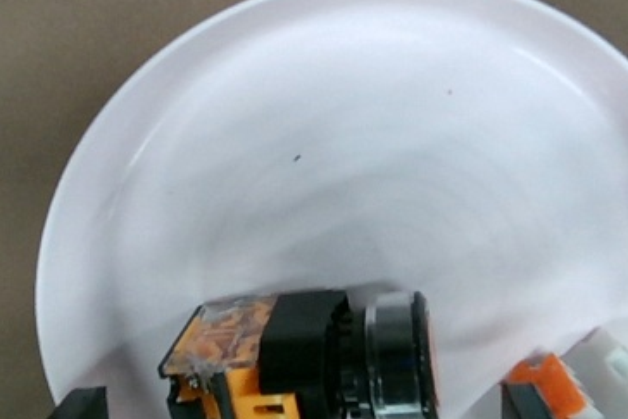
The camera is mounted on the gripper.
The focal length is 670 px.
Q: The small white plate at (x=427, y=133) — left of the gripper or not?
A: no
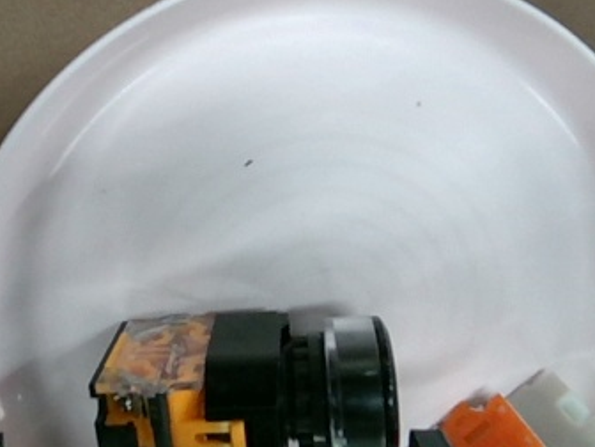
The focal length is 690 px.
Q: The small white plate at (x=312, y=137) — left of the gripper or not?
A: no
